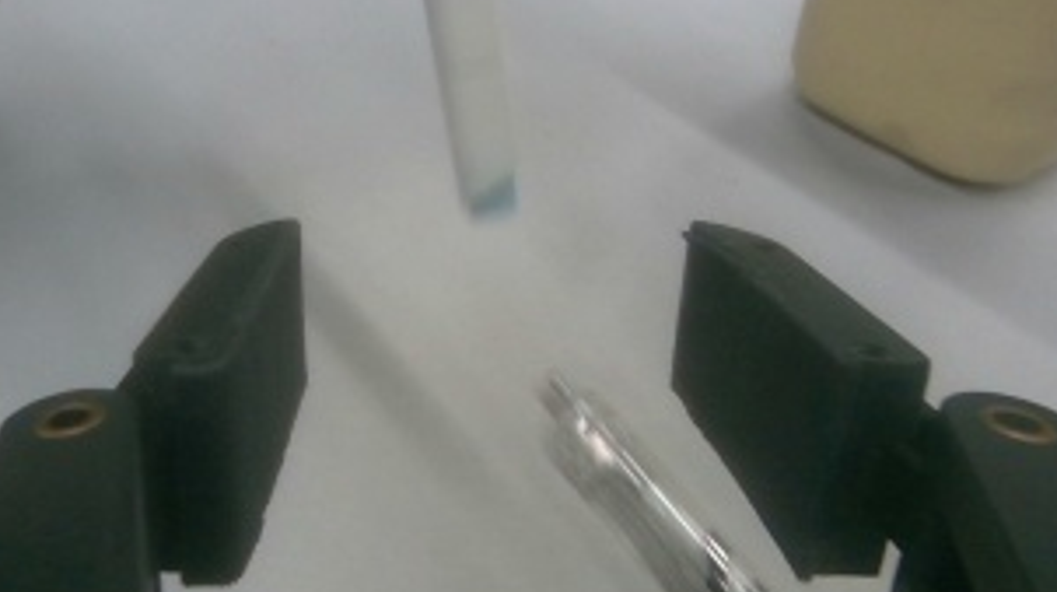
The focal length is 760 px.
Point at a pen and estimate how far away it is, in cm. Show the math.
Pixel: (698, 572)
Endpoints: (634, 549), (681, 507)
Size in pixels = sqrt((681 - 634)^2 + (549 - 507)^2) = 63 px
True size ≈ 1.5 cm
Distance = focal length * true size / size in pixels = 760 * 1.5 / 63 = 18.1 cm
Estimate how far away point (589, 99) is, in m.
0.28
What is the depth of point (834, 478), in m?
0.07
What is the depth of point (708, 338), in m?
0.09
